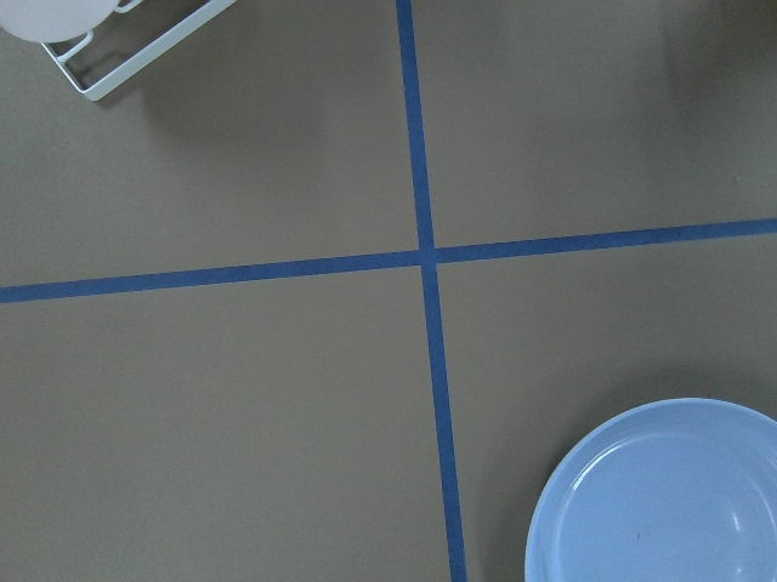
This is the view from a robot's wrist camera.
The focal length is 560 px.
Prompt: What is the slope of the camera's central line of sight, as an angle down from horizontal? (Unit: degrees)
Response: about 87 deg

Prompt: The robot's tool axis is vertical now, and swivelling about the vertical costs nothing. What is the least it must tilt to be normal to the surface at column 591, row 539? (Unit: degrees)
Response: about 2 deg

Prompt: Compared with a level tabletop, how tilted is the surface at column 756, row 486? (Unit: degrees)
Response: about 20 deg

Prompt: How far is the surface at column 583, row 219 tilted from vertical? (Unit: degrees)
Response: about 90 deg

